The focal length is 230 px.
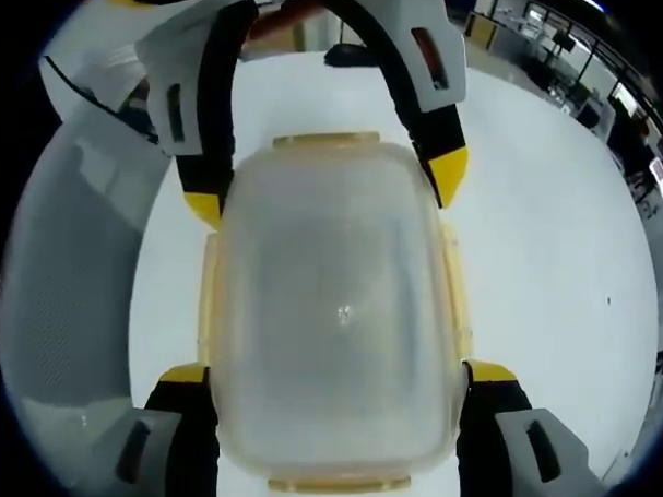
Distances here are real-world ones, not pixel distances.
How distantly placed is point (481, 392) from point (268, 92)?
0.38 metres

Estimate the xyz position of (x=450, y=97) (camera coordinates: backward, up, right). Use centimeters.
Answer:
(-6.3, 5.5, 4.3)

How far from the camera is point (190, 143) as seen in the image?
74 millimetres

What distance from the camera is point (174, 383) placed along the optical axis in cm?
6.7

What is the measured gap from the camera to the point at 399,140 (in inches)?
8.63

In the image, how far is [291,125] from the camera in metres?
0.23

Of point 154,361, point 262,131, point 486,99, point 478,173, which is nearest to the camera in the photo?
point 154,361

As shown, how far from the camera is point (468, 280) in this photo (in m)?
0.16

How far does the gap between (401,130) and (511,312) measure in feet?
0.71

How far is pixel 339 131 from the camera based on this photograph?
0.740ft

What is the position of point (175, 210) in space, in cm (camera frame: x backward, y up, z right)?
(-20.0, 4.1, -16.3)

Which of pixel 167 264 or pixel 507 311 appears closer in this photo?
pixel 507 311

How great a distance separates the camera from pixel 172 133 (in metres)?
0.07

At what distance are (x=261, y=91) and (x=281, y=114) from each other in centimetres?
8.4

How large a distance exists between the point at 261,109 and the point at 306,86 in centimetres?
7.5

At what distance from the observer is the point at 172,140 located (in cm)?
7.1

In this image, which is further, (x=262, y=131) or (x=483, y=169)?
(x=262, y=131)

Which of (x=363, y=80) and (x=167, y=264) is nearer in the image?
(x=167, y=264)

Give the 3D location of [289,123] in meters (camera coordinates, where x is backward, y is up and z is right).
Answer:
(-0.234, 0.142, -0.048)

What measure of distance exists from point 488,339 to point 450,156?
0.484 feet

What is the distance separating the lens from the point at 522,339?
5.50 inches

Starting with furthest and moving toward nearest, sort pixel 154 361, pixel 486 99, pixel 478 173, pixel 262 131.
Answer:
pixel 486 99, pixel 262 131, pixel 478 173, pixel 154 361

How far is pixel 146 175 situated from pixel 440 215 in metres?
0.33
